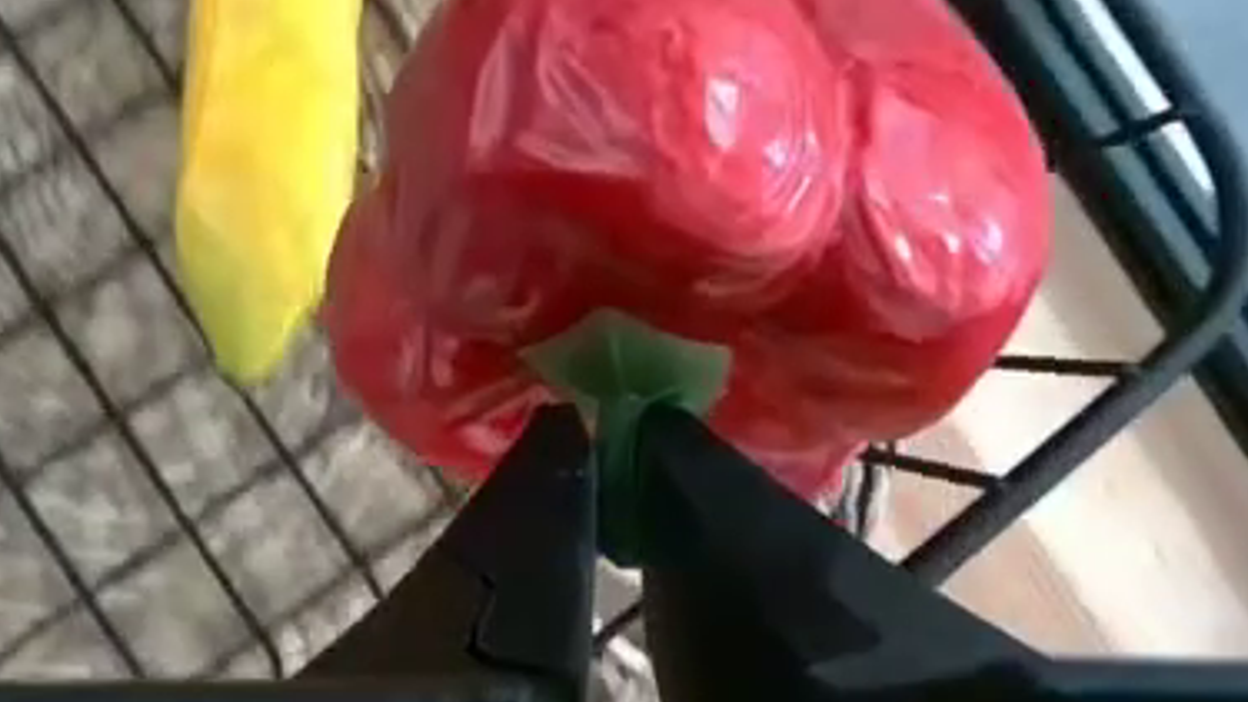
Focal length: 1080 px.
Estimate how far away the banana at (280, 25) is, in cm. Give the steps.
Real size ≈ 3.3 cm
Edge pixels: (192, 21), (362, 29)
Size in the image = sqrt((362 - 192)^2 + (29 - 21)^2) = 170 px
Distance = focal length * real size / size in the image = 1080 * 3.3 / 170 = 21.0 cm
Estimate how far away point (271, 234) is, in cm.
20.2
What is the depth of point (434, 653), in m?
0.059
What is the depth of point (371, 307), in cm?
11.5
